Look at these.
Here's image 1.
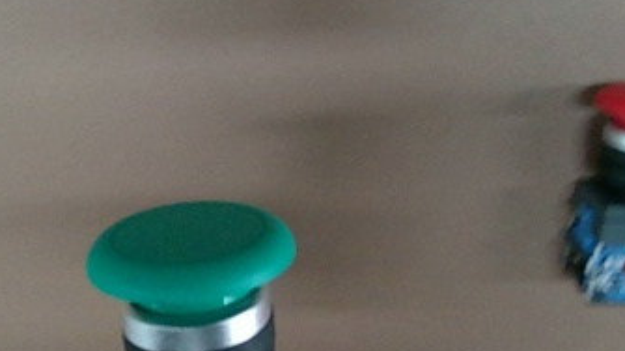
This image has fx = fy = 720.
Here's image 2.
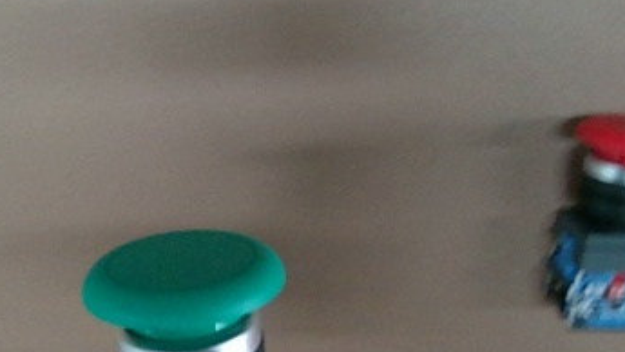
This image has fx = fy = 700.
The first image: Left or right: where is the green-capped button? Left.
